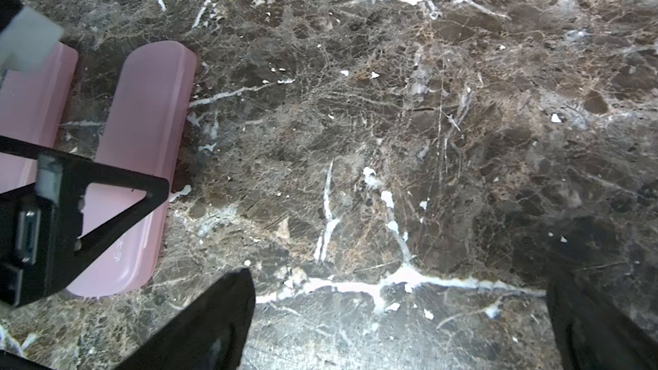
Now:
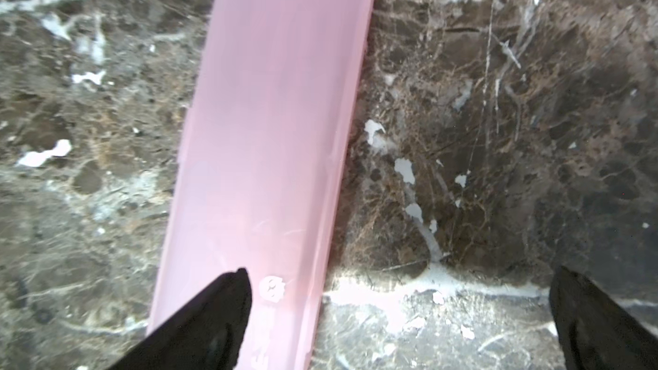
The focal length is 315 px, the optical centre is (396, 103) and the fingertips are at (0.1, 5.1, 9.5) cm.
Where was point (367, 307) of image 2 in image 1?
[361, 294]
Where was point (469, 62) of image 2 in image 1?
[428, 128]
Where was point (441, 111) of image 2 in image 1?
[410, 159]
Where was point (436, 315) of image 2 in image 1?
[407, 301]
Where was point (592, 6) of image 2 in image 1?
[503, 91]
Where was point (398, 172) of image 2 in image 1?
[383, 200]
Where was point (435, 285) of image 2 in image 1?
[406, 279]
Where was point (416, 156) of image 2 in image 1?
[395, 189]
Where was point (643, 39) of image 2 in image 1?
[538, 109]
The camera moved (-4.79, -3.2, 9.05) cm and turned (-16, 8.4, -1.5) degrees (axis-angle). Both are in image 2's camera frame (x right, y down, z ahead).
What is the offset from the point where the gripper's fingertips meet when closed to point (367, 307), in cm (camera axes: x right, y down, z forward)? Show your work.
Same point in image 1: (361, 294)
Lens distortion: small
With the camera's turn undone = (361, 294) rotated by (16, -8.4, 1.5) degrees = (316, 191)
Disparity in y = 191 − 307 = -116 px
Pixels from centre = 191 − 103 = 88 px
Depth = (focal length × move down − pixels from centre × move ahead) ÷ disparity = (315 × (-3.2) − 88 × 9.05) ÷ (-116) = (-1008 − 796.4) ÷ (-116) = -1804.4 ÷ (-116) = 15.6 cm
Right of the camera ≈ -1.4 cm
Down from the camera ≈ 9.4 cm
From the fingertips = (right, down, depth) − fingertips = (-1.4, 9.4, 15.6) − (0.1, 5.1, 9.5) = (-1.5, 4.3, 6.1) cm
Is that point where the fingertips would close? no
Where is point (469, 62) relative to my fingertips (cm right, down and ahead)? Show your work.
Same point in image 1: (428, 128)
Lens distortion: small
With the camera's turn undone = (428, 128) rotated by (16, -8.4, 1.5) degrees = (382, 39)
Disparity in x = 382 − 469 = -87 px
Pixels from centre = 382 − 396 = -14 px
Depth = (focal length × move right − pixels from centre × move ahead) ÷ disparity = (315 × (-4.79) − (-14) × 9.05) ÷ (-87) = (-1508.85 − (-126.7)) ÷ (-87) = -1382.15 ÷ (-87) = 15.9 cm
Right of the camera ≈ 3.7 cm
Down from the camera ≈ -1.9 cm
From the fingertips = (right, down, depth) − fingertips = (3.7, -1.9, 15.9) − (0.1, 5.1, 9.5) = (3.6, -7.0, 6.4) cm
Is that point where the fingertips would close? no
